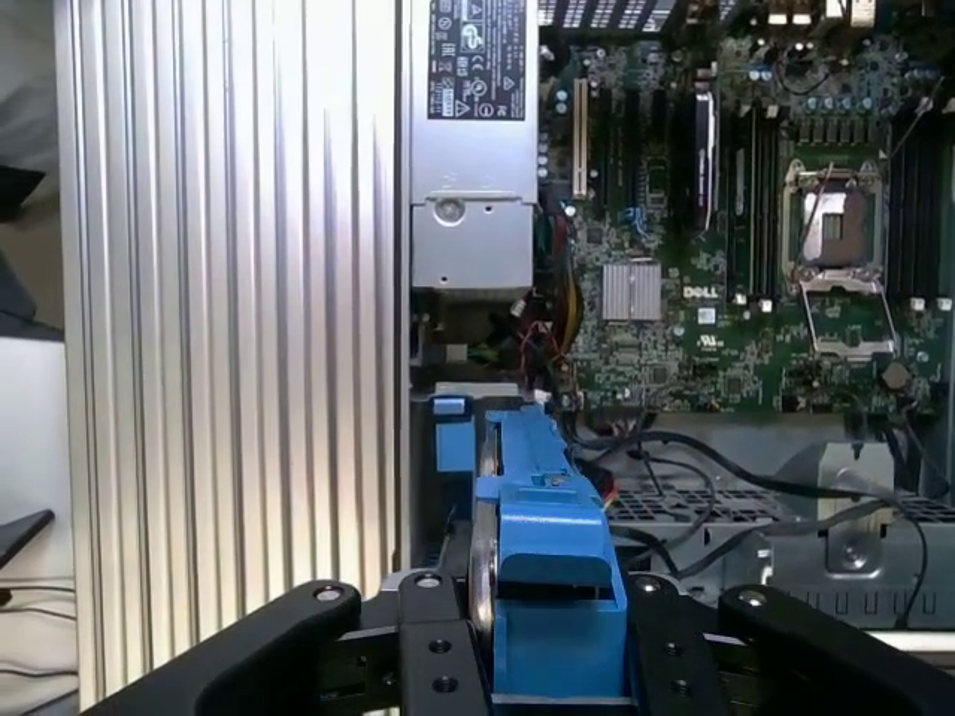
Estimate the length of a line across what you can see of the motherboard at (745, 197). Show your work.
Actual span ≈ 28.8 cm
Opposite edges: (745, 35), (745, 409)
Span in pixels = 409 − 35 = 374 px
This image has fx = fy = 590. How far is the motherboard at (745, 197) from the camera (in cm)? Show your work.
Depth = focal length × actual span ÷ span in pixels = 590 × 28.8 ÷ 374 = 45.4 cm
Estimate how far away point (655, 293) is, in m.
0.451
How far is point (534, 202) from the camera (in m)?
0.310
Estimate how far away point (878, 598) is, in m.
0.379
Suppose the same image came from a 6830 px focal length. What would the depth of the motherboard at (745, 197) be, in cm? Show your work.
Depth = focal length × actual span ÷ span in pixels = 6830 × 28.8 ÷ 374 = 525.9 cm
